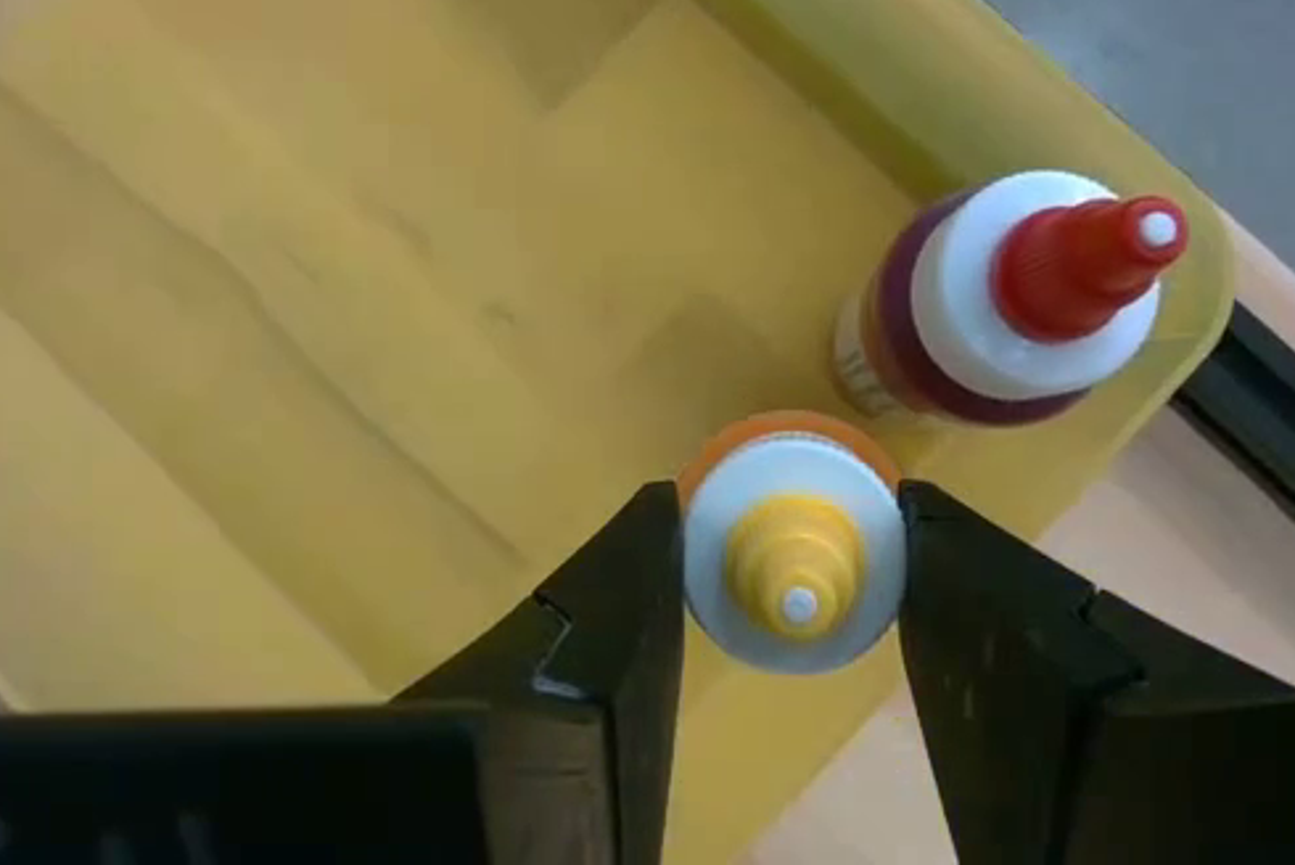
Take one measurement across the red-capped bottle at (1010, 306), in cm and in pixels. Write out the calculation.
Real span ≈ 3.3 cm
Opposite edges: (1010, 175), (1010, 421)
Span in pixels = 421 − 175 = 246 px
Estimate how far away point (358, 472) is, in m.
0.201
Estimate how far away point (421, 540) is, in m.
0.199
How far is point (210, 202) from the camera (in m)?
0.206
